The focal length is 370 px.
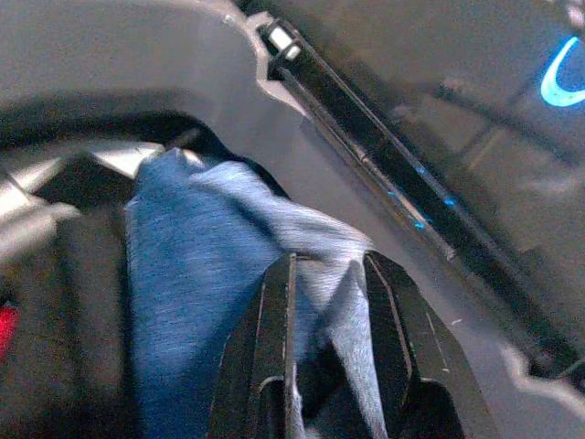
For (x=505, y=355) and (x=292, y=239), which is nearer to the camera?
(x=292, y=239)

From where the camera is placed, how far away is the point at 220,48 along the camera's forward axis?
0.843 ft

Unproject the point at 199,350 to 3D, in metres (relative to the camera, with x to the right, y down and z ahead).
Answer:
(-0.026, 0.038, 0.102)

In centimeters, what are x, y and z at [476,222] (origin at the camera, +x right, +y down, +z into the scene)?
(12.3, 0.6, 24.5)

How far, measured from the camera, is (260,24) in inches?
10.24

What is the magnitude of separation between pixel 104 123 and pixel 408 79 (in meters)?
0.209

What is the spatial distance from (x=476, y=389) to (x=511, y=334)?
0.192m

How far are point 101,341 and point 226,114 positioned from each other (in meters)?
0.205

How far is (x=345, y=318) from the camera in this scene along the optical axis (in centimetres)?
10.8

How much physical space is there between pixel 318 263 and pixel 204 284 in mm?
35

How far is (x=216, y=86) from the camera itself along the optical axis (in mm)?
272

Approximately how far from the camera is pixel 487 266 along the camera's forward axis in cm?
23.8

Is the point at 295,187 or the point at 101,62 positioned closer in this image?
the point at 101,62

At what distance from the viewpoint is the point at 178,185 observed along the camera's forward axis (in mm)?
137

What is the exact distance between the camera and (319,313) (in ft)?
0.355

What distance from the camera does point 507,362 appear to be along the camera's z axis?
0.222 meters

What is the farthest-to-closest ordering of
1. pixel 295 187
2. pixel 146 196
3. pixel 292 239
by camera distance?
1. pixel 295 187
2. pixel 146 196
3. pixel 292 239

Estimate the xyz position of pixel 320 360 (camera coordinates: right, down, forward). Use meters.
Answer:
(0.008, 0.041, 0.104)

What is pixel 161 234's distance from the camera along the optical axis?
0.128 m

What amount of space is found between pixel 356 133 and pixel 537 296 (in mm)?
160

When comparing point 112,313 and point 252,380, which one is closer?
point 252,380

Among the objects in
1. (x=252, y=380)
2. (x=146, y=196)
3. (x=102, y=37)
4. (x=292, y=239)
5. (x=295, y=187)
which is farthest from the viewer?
(x=295, y=187)

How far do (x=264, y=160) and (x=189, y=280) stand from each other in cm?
18.9
